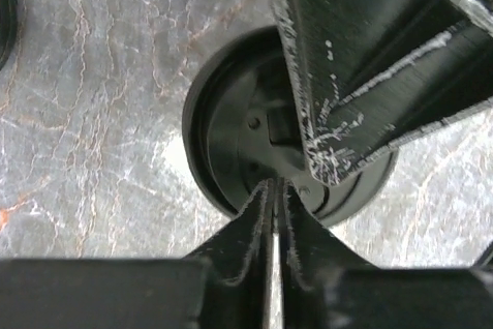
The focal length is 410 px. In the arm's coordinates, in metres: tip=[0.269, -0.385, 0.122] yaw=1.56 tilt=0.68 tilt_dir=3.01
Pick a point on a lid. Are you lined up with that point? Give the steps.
Lid: at (228, 148)
Where the gripper would land if lowered straight down: (261, 133)
Error right in the picture ≈ -0.016 m
Error up in the picture ≈ 0.015 m (measured parallel to the ground, though from here the point appears below the landing spot)
Picture right, in the arm's axes = (cos(yaw), sin(yaw)) = (cos(1.56), sin(1.56)) = (0.011, 1.000)
Picture up, in the arm's axes = (-sin(yaw), cos(yaw)) = (-1.000, 0.011)
Move = error right · picture right + error up · picture up = -0.016 · (0.011, 1.000) + 0.015 · (-1.000, 0.011) = (-0.015, -0.016) m
New position = tip + move = (0.269, -0.385) + (-0.015, -0.016) = (0.254, -0.401) m
Distance to move = √((-0.015)² + (-0.016)²) = 0.022 m
Lined up (within 0.02 m)? 0.022 ≥ 0.02, so no
